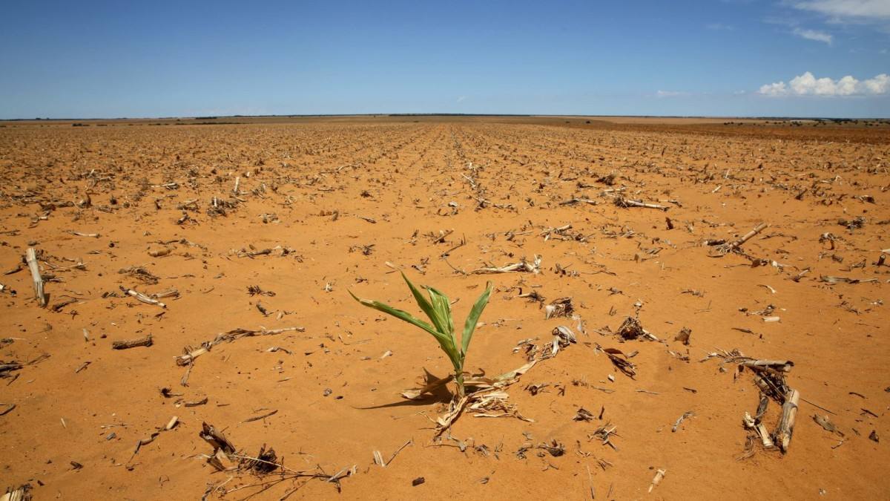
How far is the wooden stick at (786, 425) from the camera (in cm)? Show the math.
Edge pixels: (795, 389), (780, 450)
True size ~ 40.0 cm
Size in pixels = sqrt((795 - 780)**2 + (450 - 389)**2) = 63 px
Focal length ~ 410 px
Depth = focal length * true size / size in pixels = 410 * 40.0 / 63 = 260.3 cm
